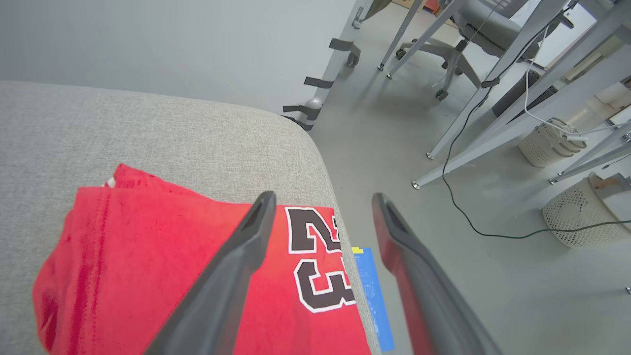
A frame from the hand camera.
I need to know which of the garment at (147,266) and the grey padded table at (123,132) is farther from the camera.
the grey padded table
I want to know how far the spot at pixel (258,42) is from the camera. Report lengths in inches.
18 in
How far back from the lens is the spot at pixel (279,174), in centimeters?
30 cm
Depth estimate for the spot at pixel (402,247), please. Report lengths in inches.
3 in
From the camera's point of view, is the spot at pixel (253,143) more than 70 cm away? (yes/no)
no
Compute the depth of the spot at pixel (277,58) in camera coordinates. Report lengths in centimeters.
49 cm
